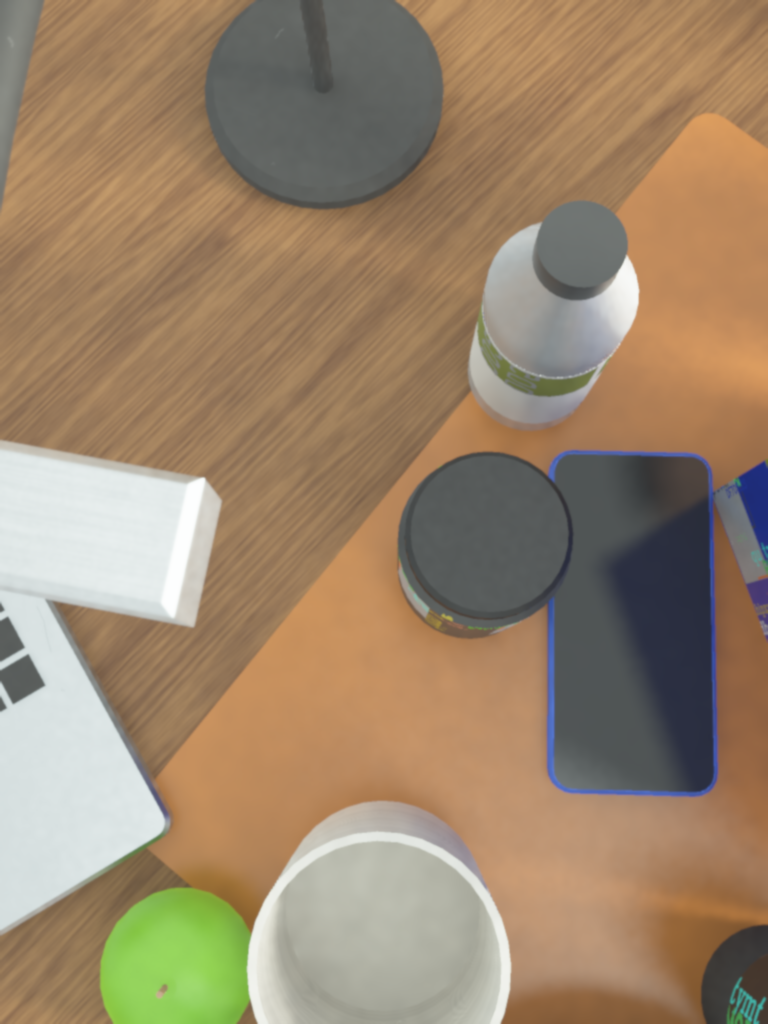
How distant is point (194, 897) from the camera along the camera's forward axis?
0.457m

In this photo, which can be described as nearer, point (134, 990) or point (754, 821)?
point (134, 990)

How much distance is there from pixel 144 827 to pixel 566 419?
25.9 cm

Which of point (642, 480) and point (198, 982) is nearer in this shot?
point (198, 982)

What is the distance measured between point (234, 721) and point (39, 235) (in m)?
0.247

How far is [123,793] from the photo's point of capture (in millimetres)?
487

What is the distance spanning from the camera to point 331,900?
48.7cm

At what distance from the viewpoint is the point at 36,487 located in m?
0.198

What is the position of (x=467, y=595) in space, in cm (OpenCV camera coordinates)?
(2.9, 2.9, 39.1)

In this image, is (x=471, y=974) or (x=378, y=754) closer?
(x=471, y=974)

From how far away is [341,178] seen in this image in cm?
52.3

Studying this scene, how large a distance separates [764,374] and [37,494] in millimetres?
406

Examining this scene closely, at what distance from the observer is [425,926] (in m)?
0.485

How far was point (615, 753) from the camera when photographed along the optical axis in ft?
1.610

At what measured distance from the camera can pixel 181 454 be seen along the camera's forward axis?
0.522 m

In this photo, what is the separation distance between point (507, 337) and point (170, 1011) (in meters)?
0.283

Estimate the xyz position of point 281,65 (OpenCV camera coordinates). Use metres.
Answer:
(-0.048, -0.209, 0.531)
